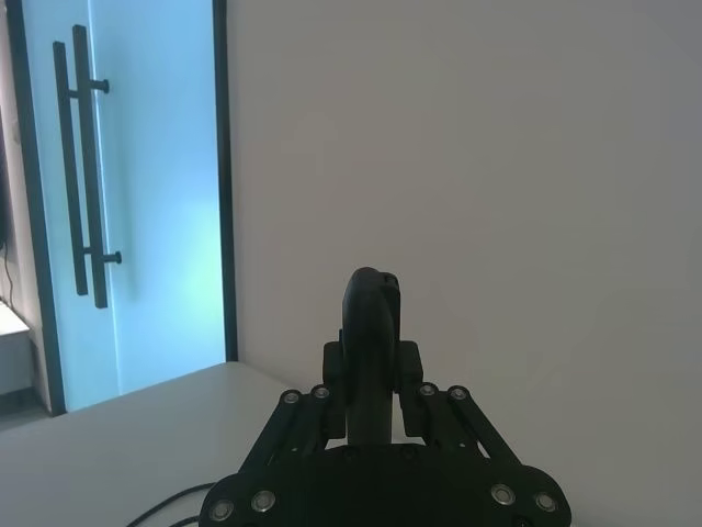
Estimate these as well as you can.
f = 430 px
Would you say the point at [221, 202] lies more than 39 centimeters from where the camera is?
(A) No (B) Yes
B
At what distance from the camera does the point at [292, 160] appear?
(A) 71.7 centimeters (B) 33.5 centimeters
A
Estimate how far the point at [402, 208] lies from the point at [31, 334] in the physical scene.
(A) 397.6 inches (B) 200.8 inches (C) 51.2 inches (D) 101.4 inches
D
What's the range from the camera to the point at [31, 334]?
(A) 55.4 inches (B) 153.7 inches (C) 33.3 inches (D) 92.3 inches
D
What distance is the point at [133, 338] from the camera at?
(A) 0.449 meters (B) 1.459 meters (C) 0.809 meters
B
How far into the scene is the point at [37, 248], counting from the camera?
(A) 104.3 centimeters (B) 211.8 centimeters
B
